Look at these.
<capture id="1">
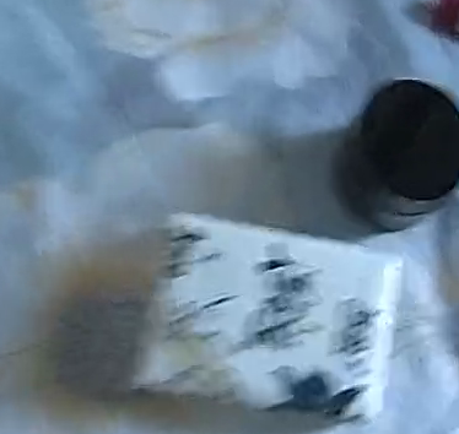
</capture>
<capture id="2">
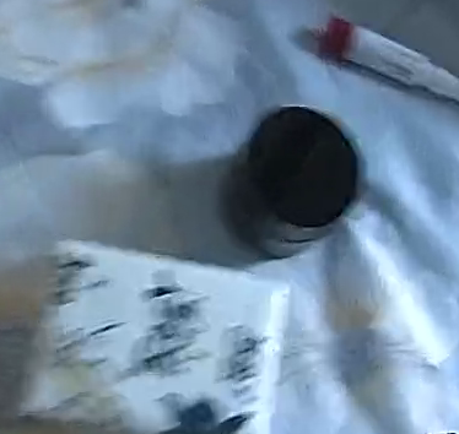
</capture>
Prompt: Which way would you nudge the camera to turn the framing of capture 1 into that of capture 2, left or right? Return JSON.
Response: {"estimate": "right"}

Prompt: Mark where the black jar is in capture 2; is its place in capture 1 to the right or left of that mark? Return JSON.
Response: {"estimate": "right"}

